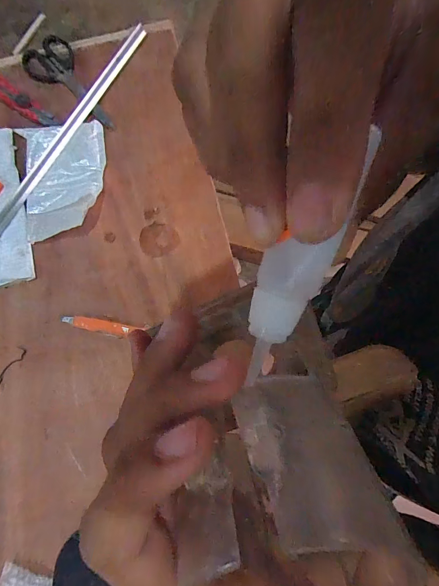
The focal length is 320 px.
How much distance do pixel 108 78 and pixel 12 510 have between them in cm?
61.0

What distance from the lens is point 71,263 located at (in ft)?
1.406

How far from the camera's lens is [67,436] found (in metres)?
0.368

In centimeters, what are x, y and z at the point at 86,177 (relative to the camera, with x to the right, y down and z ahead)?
(-19.5, -16.2, 45.4)

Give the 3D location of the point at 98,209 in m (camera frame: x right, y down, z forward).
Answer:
(-0.174, -0.115, 0.444)

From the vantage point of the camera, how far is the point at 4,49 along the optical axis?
1.547 m

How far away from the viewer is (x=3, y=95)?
49.1 cm

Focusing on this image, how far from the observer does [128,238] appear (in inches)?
17.34

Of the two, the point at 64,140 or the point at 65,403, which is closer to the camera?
the point at 65,403

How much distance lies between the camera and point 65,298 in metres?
0.414

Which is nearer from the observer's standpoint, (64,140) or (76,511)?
(76,511)

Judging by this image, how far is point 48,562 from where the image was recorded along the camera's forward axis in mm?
324

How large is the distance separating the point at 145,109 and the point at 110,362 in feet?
1.287

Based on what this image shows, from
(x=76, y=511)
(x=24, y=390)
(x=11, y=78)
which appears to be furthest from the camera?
(x=11, y=78)

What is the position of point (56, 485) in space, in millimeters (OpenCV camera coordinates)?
(-200, 234, 351)

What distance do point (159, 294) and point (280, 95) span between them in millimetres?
356

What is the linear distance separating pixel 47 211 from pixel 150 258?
0.535ft

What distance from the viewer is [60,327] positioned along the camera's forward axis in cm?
40.0

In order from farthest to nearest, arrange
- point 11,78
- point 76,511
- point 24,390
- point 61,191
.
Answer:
1. point 11,78
2. point 61,191
3. point 24,390
4. point 76,511

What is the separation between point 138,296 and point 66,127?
27.6 cm

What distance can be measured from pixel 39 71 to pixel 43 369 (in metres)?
0.464

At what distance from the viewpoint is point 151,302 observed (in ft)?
1.374

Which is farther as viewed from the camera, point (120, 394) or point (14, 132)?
point (14, 132)
